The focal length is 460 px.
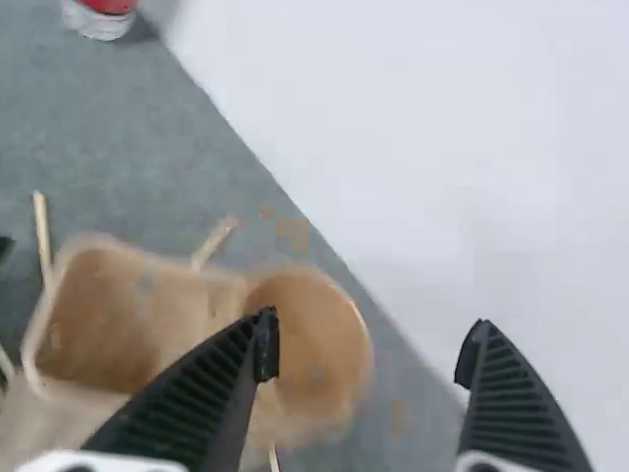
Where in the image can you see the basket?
[104, 339]

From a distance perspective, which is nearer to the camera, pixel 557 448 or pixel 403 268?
pixel 557 448

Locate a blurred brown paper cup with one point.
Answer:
[314,349]

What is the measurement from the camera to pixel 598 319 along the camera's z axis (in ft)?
1.356

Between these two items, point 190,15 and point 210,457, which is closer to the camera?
point 210,457

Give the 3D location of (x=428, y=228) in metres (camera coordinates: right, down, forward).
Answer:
(0.117, -0.007, 0.474)

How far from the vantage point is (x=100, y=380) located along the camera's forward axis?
1.039 ft

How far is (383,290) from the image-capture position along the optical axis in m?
0.511

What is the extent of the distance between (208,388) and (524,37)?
0.350 metres

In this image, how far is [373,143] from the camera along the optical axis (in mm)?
466

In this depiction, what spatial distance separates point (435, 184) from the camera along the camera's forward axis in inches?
17.50

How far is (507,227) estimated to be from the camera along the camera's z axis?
0.423m

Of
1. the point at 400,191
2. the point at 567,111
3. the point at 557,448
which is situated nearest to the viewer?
the point at 557,448

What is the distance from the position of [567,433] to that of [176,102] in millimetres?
491

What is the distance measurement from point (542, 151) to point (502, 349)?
0.315m

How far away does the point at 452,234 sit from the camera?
46.2cm

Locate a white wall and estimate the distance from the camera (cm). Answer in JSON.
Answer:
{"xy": [443, 143], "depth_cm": 42.1}

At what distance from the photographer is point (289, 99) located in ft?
1.637

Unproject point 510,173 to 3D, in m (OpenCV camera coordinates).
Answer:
(0.167, -0.054, 0.397)

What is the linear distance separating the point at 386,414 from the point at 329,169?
10.16 inches
